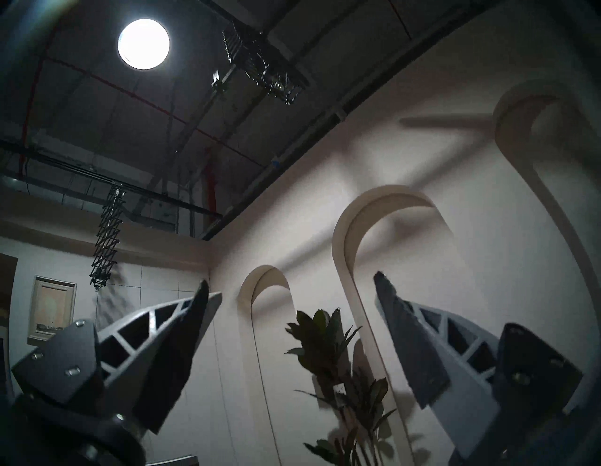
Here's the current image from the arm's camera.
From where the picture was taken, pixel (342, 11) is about 2.60 metres away.
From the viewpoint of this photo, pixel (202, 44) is 2.14 metres away.
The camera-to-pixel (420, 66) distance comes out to 1.60 metres.
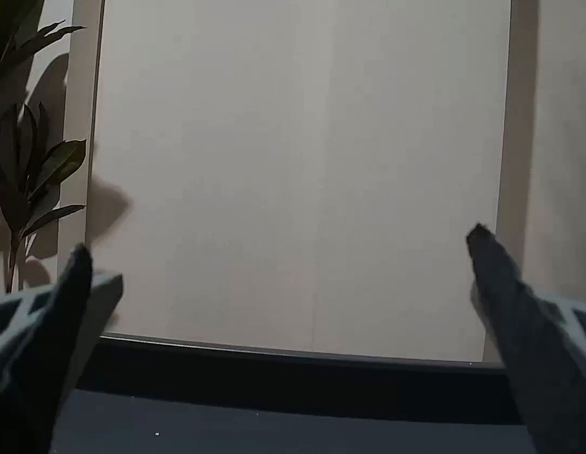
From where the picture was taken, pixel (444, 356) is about 1.55 metres away.
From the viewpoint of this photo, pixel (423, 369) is 0.46 metres away.
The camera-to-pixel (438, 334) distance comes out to 1.54 metres.
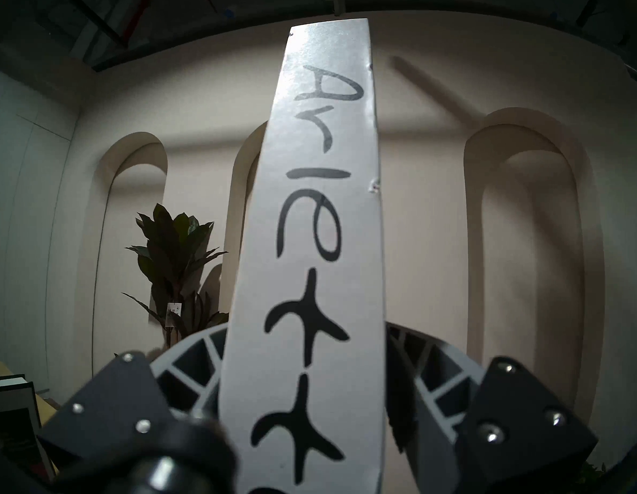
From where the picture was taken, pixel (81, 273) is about 1.73 metres away.
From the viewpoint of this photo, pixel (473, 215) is 1.42 metres away.
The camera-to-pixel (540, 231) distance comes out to 1.33 metres.
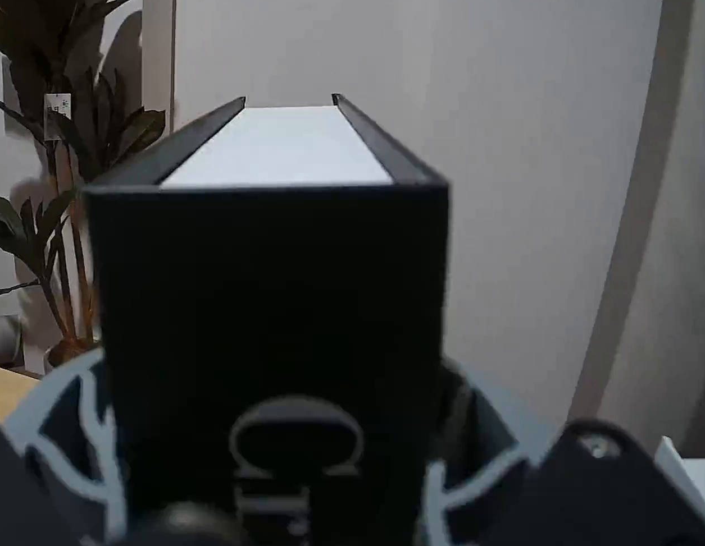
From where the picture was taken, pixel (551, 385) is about 1.58 metres away.
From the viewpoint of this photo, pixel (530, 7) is 1.21 metres away.
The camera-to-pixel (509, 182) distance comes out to 1.38 metres.
